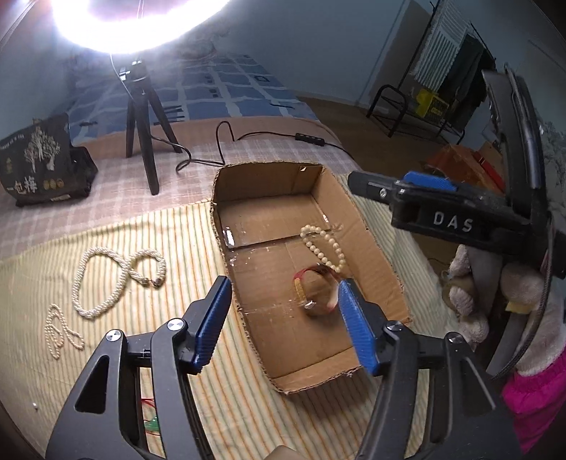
Find the depth of the surface at (434, 107). Report lengths in feet.

4.9 feet

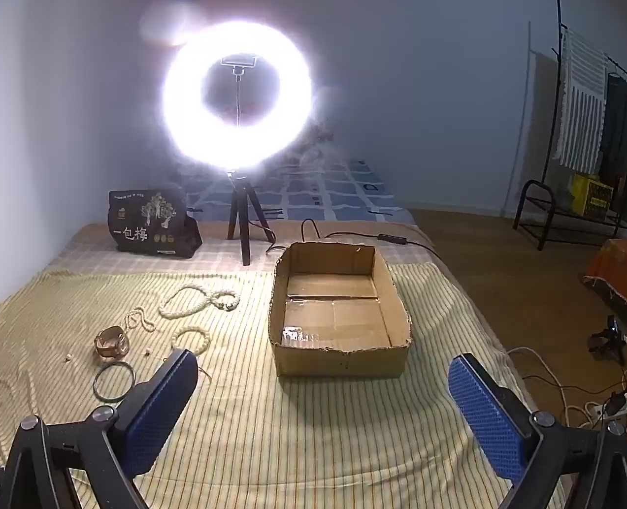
Find the depth of the surface at (545, 378). Report lengths in feet.

2.2 feet

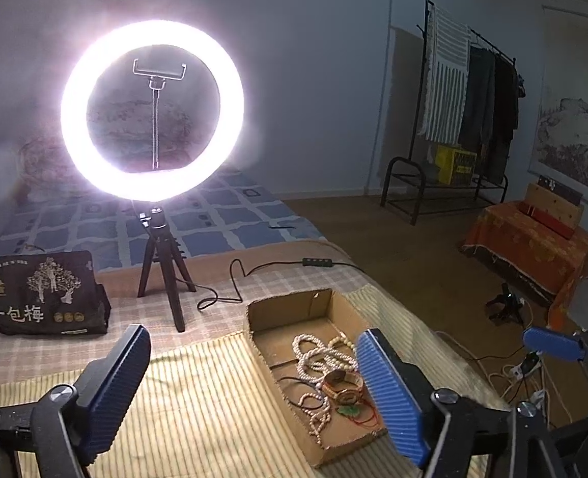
Find the depth of the surface at (180, 435). Report lengths in feet.

1.0 feet

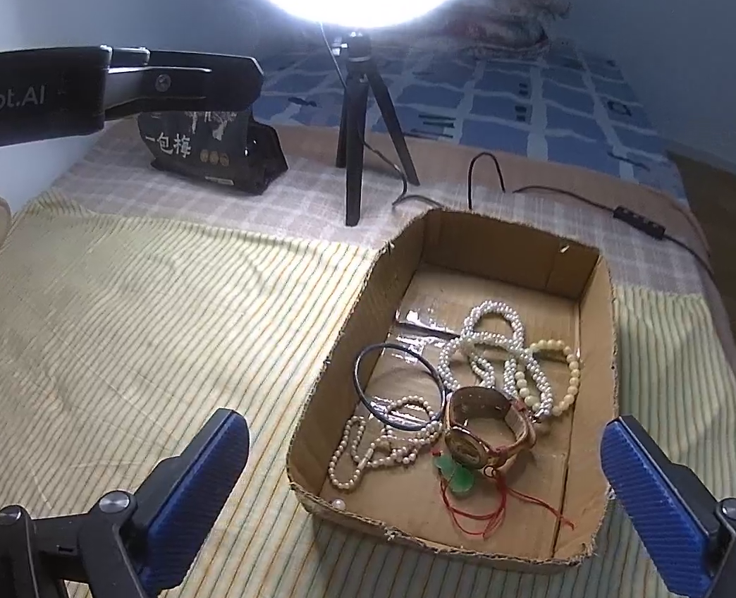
Find the depth of the surface at (702, 503). Report lengths in feet.

0.2 feet

